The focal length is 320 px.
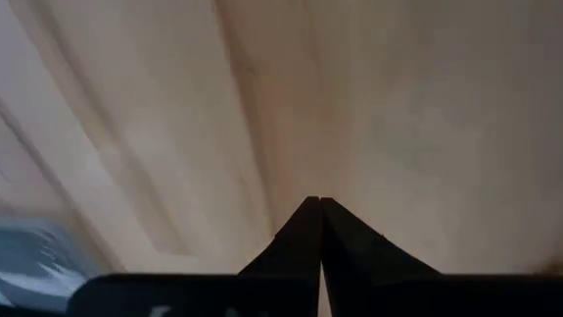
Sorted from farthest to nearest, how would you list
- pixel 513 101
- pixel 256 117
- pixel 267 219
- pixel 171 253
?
pixel 171 253 → pixel 267 219 → pixel 256 117 → pixel 513 101

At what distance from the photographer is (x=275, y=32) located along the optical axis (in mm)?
119

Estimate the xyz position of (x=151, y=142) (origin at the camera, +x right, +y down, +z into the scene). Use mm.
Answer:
(-67, -8, 165)

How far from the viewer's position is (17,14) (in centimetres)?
14.3

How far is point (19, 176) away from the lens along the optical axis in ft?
0.688

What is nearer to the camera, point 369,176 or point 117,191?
point 369,176

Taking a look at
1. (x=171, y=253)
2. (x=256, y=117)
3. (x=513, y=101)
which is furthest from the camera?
(x=171, y=253)

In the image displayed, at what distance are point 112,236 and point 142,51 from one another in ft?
0.464

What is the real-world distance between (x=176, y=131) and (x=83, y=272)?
179 mm

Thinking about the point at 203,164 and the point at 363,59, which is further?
the point at 203,164

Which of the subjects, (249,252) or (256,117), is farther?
(249,252)

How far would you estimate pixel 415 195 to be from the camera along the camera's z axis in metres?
0.142

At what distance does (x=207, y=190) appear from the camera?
0.174 metres

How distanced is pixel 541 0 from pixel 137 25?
0.144m

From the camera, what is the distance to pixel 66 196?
8.24 inches

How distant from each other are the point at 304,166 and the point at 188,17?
7.9 centimetres

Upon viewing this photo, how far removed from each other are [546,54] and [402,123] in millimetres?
50

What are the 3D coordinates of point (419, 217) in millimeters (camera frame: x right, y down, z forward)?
(66, 28, 148)

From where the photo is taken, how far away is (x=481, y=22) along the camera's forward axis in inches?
3.94

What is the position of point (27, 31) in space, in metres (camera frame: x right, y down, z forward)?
(-0.114, -0.057, 0.147)

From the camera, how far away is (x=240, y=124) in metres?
0.145

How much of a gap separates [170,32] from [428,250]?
0.157 m

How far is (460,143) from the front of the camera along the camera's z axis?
0.406 ft
